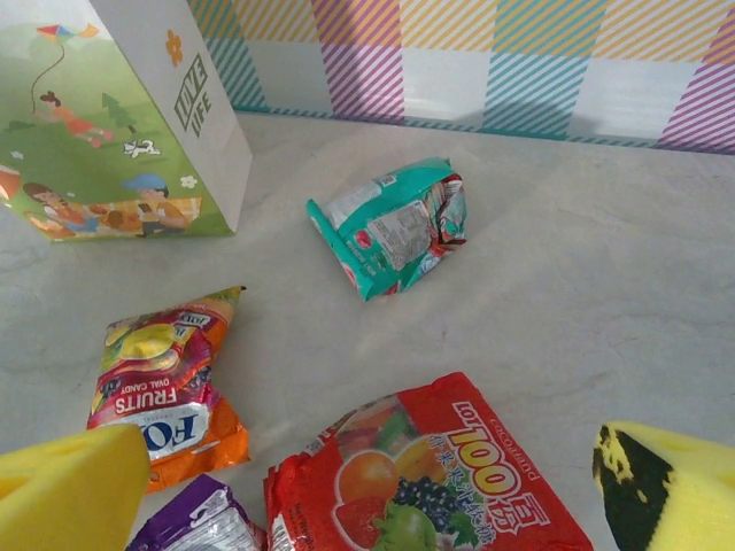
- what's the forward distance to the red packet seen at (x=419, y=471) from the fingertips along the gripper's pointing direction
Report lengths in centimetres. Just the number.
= 11.6
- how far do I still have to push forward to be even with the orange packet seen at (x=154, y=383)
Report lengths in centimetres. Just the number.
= 19.8
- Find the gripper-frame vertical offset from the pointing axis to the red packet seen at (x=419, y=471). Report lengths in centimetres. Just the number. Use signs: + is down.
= 14.4
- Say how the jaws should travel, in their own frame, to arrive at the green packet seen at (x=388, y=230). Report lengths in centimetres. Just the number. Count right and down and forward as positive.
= [2.0, 6.0, 29.2]
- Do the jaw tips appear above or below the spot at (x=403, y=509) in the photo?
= above
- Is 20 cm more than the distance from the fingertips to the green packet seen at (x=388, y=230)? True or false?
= false
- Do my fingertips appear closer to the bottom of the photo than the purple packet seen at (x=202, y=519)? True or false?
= false
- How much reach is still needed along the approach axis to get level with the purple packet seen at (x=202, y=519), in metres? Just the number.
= 0.115
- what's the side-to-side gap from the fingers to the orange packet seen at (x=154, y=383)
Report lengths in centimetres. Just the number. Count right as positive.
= -15.8
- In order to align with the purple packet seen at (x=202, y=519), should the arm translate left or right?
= left
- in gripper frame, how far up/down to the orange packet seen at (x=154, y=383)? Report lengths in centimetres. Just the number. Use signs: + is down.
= 14.8
